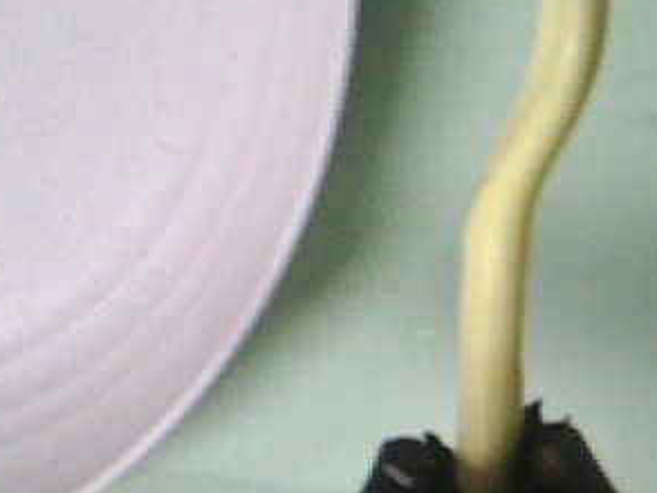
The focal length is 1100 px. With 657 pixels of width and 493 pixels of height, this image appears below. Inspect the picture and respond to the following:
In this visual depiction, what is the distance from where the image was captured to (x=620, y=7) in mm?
190

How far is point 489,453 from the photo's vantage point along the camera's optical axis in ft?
0.350

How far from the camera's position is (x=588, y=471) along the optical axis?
10.1cm

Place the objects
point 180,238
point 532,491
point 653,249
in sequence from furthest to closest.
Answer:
point 180,238, point 653,249, point 532,491

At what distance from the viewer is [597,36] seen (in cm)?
11.2

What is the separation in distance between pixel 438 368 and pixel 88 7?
97 millimetres

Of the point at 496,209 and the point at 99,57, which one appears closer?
the point at 496,209

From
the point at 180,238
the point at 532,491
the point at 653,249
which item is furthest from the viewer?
the point at 180,238

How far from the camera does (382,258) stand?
207 millimetres

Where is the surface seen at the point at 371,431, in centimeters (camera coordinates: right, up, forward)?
(0.8, -3.5, 21.1)

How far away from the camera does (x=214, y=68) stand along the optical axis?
0.704 ft

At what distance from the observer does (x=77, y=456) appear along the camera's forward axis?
206mm

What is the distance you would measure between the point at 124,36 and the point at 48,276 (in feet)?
0.164

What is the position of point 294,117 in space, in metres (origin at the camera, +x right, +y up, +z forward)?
(-0.006, 0.023, 0.195)

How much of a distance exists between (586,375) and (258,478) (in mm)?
67

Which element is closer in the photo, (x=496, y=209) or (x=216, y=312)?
(x=496, y=209)

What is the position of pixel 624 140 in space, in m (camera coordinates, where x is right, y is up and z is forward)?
(0.052, 0.019, 0.191)

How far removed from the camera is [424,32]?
20.2cm

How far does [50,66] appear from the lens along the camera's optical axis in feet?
0.736

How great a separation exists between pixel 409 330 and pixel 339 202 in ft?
0.090

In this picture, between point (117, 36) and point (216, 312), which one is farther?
point (117, 36)

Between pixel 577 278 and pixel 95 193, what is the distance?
9.6 centimetres

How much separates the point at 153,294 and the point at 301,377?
0.033 metres
